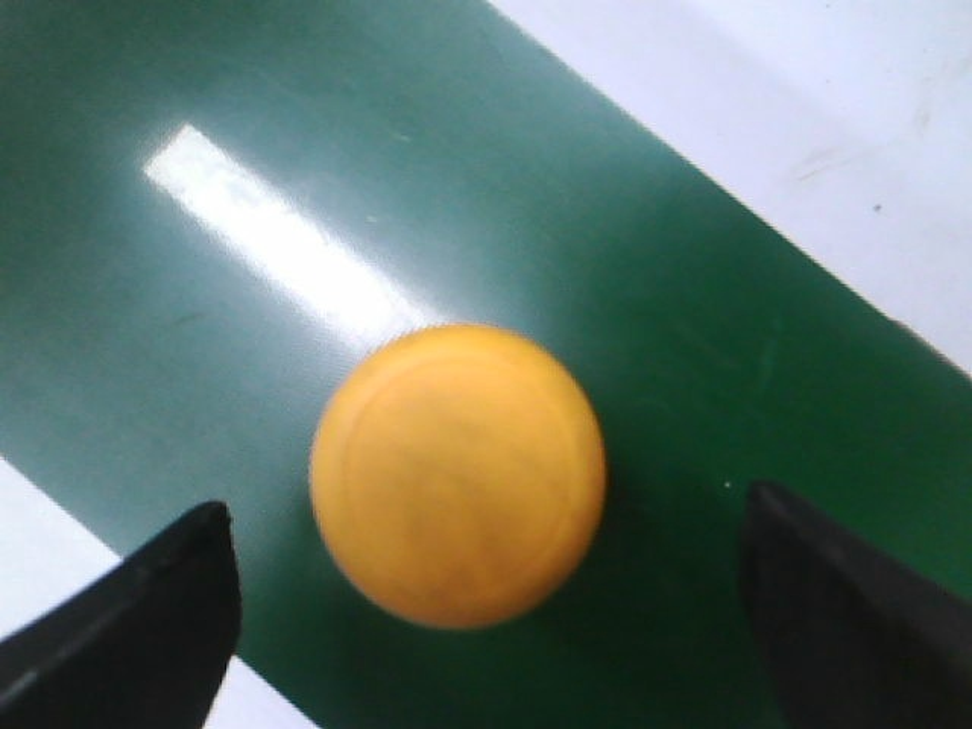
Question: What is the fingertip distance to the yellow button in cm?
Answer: 1.8 cm.

